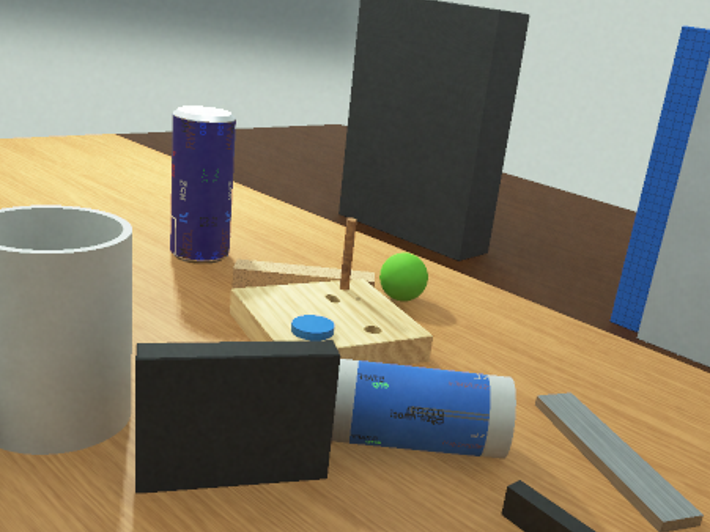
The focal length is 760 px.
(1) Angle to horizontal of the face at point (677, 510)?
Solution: 2 deg
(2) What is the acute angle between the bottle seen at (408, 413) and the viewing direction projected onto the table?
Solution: 89 deg
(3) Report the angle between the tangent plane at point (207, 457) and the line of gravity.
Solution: 0 deg
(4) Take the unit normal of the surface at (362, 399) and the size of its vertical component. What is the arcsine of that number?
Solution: 35 deg
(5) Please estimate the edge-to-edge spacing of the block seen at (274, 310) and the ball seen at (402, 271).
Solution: 0.7 in
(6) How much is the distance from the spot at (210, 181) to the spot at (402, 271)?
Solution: 7.3 in
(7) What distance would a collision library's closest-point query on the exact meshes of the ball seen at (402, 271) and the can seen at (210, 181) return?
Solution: 5.8 in
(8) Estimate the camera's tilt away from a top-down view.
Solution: 70 deg
